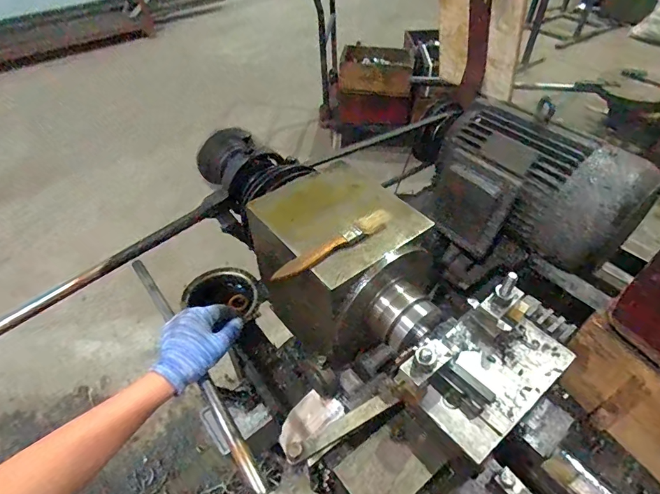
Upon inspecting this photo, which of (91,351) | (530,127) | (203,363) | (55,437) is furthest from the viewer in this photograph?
(91,351)

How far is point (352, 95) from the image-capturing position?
7.751 ft

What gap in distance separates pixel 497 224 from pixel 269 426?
477 mm

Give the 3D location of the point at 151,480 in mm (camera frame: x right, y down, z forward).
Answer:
(-525, 688, 1198)

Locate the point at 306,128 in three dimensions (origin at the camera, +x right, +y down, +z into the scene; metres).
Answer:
(-0.165, -0.817, 2.817)

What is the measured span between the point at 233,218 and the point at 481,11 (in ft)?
2.09

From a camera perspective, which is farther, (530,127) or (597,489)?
(530,127)

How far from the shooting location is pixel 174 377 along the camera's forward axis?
46.5cm

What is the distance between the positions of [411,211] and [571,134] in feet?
1.02

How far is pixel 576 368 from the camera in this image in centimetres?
60.0

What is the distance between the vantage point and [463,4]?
2.827ft

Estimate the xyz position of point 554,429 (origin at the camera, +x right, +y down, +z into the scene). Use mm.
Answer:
(253, 206, 460)

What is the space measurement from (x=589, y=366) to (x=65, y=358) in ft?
5.16

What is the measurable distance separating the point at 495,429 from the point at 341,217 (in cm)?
30.2

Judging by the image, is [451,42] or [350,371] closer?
[350,371]

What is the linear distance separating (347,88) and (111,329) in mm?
1718

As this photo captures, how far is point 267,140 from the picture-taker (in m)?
2.76

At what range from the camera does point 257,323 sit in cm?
70.3

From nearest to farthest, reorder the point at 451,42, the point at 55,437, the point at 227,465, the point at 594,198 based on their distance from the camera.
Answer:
the point at 55,437
the point at 594,198
the point at 451,42
the point at 227,465

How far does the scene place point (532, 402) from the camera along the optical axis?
42.2cm

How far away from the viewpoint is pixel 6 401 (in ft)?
4.43

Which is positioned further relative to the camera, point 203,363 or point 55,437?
point 203,363

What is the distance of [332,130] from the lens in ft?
8.01
